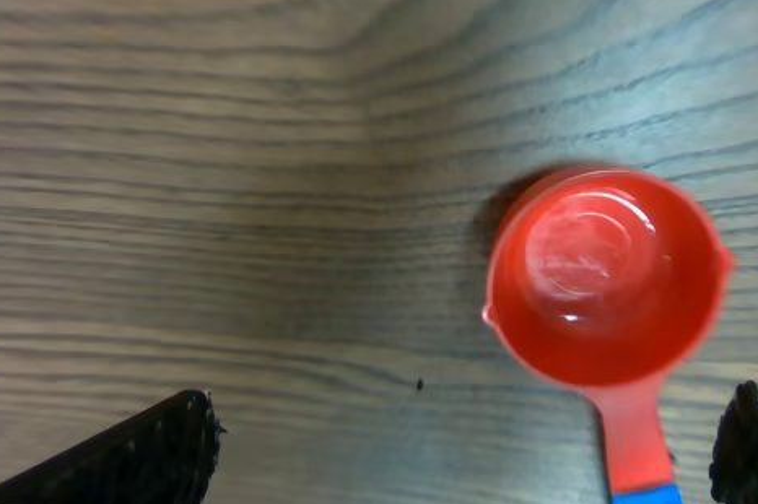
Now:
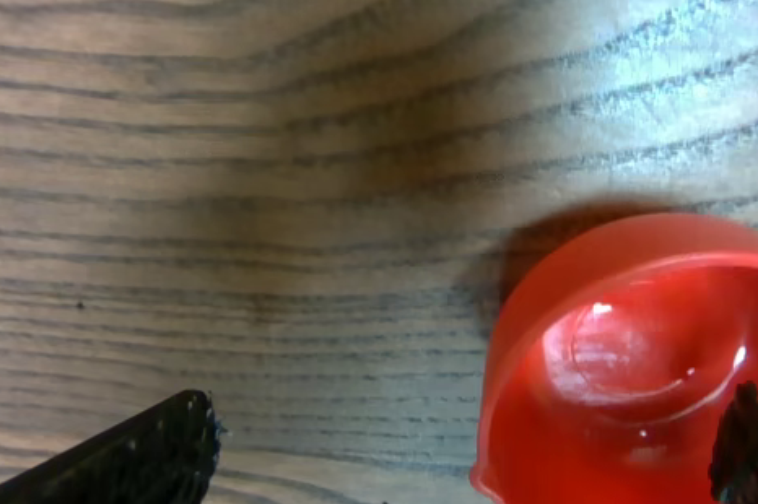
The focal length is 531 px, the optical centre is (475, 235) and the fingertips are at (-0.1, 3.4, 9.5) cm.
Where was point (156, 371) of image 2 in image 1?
[269, 284]
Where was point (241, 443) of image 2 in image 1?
[323, 336]
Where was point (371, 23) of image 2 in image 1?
[424, 60]
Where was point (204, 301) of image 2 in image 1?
[306, 234]
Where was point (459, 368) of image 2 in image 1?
[472, 277]
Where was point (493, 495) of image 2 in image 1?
[494, 326]
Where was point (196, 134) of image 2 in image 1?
[311, 125]
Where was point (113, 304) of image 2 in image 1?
[246, 237]
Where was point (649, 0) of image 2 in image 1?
[585, 47]
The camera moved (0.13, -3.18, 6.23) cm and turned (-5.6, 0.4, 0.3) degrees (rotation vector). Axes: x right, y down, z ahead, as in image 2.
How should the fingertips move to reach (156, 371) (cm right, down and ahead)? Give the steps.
In image 1: (269, 284)
Lens distortion: small
With the camera's turn undone = (269, 284) rotated by (5.6, -0.4, -0.3) degrees = (266, 233)
Shift in y = 233 − 371 = -138 px
Pixels from centre = 233 − 235 = -2 px
Depth = (focal length × move down − pixels from centre × move ahead) ÷ shift = (531 × (-3.18) − (-2) × 6.23) ÷ (-138) = (-1688.58 − (-12.46)) ÷ (-138) = -1676.12 ÷ (-138) = 12.1 cm
Right of the camera = (x − centre x) × depth ÷ focal length = (156 − 475) × 12.1 ÷ 531 = -7.3 cm
Down from the camera = (y − centre y) × depth ÷ focal length = (371 − 235) × 12.1 ÷ 531 = 3.1 cm
Offset = (right, down, depth) − fingertips = (-7.3, 3.1, 12.1) − (-0.1, 3.4, 9.5) = (-7.2, -0.3, 2.6) cm
Between the fingers? no
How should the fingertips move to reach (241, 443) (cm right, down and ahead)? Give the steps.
In image 1: (323, 336)
Lens distortion: small
With the camera's turn undone = (323, 336) rotated by (5.6, -0.4, -0.3) degrees = (321, 284)
Shift in y = 284 − 443 = -159 px
Pixels from centre = 284 − 235 = 49 px
Depth = (focal length × move down − pixels from centre × move ahead) ÷ shift = (531 × (-3.18) − 49 × 6.23) ÷ (-159) = (-1688.58 − 305.27) ÷ (-159) = -1993.85 ÷ (-159) = 12.5 cm
Right of the camera = (x − centre x) × depth ÷ focal length = (241 − 475) × 12.5 ÷ 531 = -5.5 cm
Down from the camera = (y − centre y) × depth ÷ focal length = (443 − 235) × 12.5 ÷ 531 = 4.9 cm
Offset = (right, down, depth) − fingertips = (-5.5, 4.9, 12.5) − (-0.1, 3.4, 9.5) = (-5.4, 1.5, 3.0) cm
Between the fingers? no
